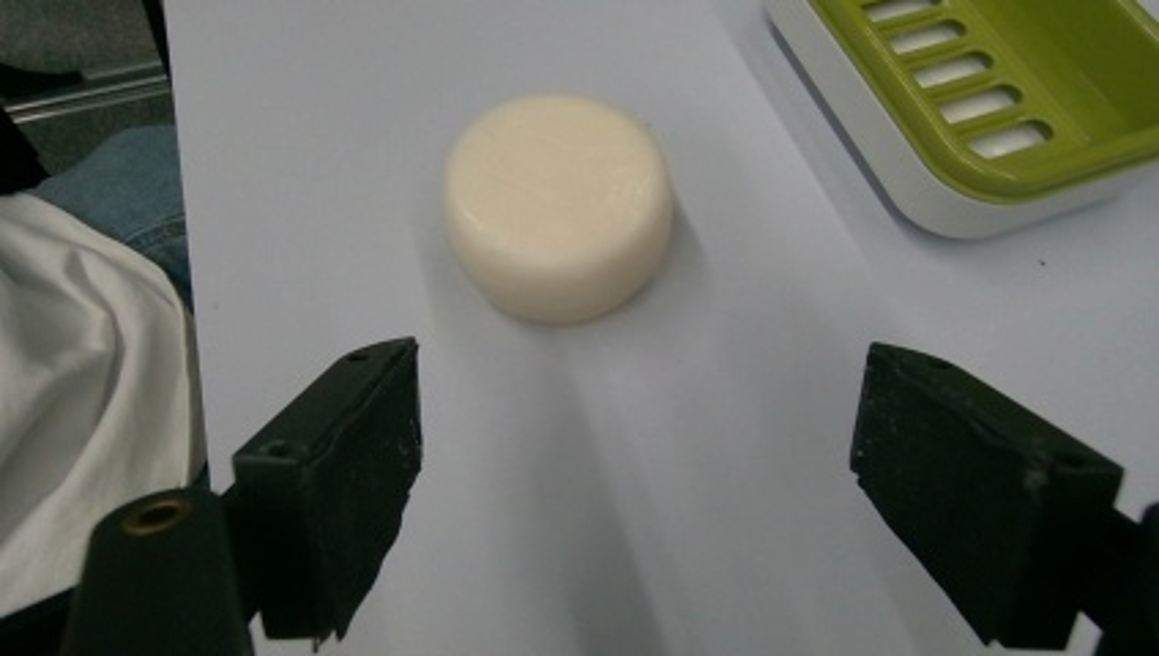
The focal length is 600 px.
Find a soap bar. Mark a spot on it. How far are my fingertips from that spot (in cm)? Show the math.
Where the fingertips would meet: pixel (625, 362), depth ≈ 11.2 cm
Soap bar: pixel (561, 206), depth ≈ 15.3 cm
Ahead = object depth - fingertip depth = 15.3 - 11.2 = 4.1 cm
Right of the fingertips ≈ -1.3 cm
Down from the fingertips ≈ -3.8 cm
Straight-line distance = sqrt(ahead^2 + right^2 + down^2) = sqrt(4.1^2 + (-1.3)^2 + (-3.8)^2) = 5.7 cm
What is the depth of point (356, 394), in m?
0.07
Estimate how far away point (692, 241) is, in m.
0.19
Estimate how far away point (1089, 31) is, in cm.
19.7
